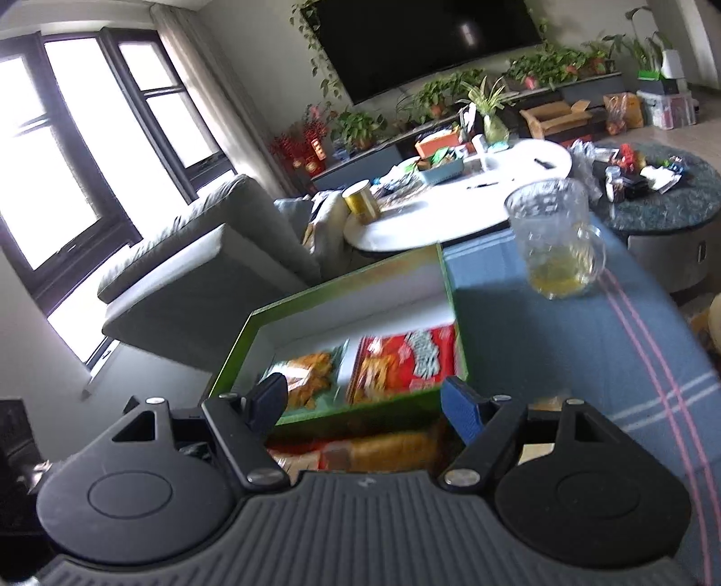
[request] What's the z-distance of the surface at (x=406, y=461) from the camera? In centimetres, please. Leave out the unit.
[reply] 19.3
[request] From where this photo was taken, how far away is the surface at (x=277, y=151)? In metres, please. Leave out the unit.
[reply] 2.297
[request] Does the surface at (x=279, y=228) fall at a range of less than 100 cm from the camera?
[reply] Yes
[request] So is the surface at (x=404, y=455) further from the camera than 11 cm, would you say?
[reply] Yes
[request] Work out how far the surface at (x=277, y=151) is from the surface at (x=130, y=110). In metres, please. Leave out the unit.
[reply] 1.172
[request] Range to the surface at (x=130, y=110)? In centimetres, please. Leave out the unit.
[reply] 138.8
